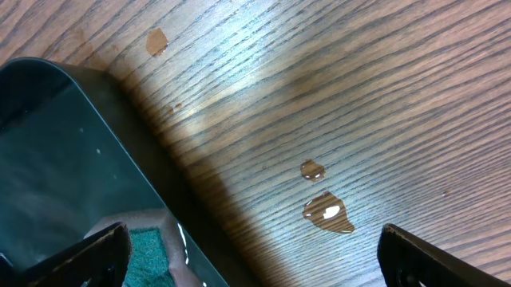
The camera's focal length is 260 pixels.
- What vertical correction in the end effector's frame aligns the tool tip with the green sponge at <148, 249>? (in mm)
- down by 56 mm
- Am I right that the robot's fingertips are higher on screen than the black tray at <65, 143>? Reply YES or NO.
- NO
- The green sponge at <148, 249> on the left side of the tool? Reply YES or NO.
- YES
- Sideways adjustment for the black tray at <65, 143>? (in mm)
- left by 127 mm
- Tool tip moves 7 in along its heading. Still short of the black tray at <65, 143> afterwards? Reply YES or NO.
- NO
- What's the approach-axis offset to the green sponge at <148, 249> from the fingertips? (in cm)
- about 5 cm
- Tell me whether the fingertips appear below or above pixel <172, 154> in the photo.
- below
